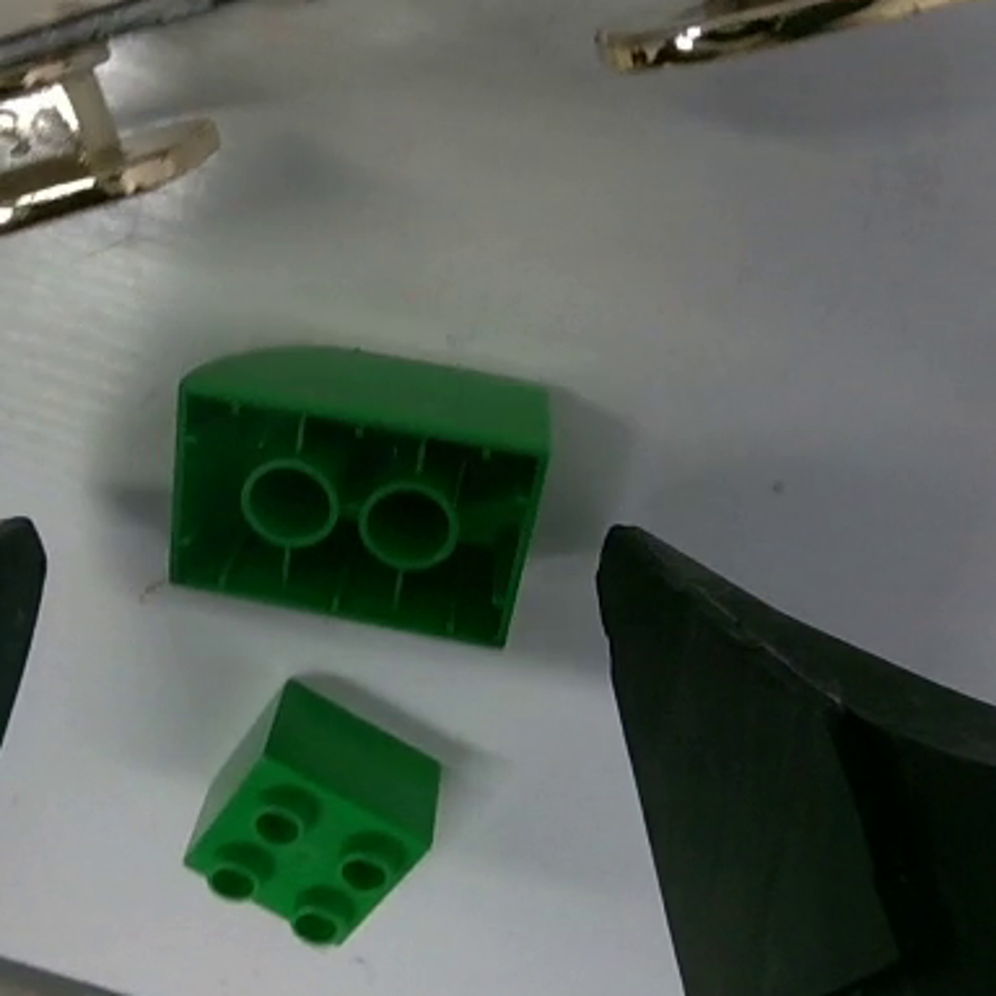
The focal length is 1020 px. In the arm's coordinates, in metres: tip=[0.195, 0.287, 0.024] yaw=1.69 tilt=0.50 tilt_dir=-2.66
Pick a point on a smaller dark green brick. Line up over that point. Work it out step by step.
Smaller dark green brick: at (315, 810)
Where the gripper would land: (316, 548)
Error right in the picture ≈ 0.000 m
Error up in the picture ≈ -0.046 m
Picture right, in the arm's axes = (cos(yaw), sin(yaw)) = (cos(1.69), sin(1.69)) = (-0.119, 0.993)
Picture up, in the arm's axes = (-sin(yaw), cos(yaw)) = (-0.993, -0.119)
Move = error right × picture right + error up × picture up = 0.000 × (-0.119, 0.993) + (-0.046) × (-0.993, -0.119) = (0.046, 0.005) m
Goal = tip + move = (0.195, 0.287) + (0.046, 0.005) = (0.241, 0.292) m
Distance to move = √(0.046² + 0.005²) = 0.046 m
Lined up to begin with (within 0.02 m)? 0.046 ≥ 0.02, so no
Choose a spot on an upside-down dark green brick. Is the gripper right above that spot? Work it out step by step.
Upside-down dark green brick: at (361, 491)
Where the gripper would land: (316, 548)
Error right in the picture ≈ 0.009 m
Error up in the picture ≈ 0.014 m
Picture right, in the arm's axes = (cos(yaw), sin(yaw)) = (cos(1.69), sin(1.69)) = (-0.119, 0.993)
Picture up, in the arm's axes = (-sin(yaw), cos(yaw)) = (-0.993, -0.119)
Move = error right × picture right + error up × picture up = 0.009 × (-0.119, 0.993) + 0.014 × (-0.993, -0.119) = (-0.015, 0.007) m
Goal = tip + move = (0.195, 0.287) + (-0.015, 0.007) = (0.180, 0.294) m
Distance to move = √((-0.015)² + 0.007²) = 0.017 m
Lined up (within 0.02 m)? 0.017 < 0.02, so yes
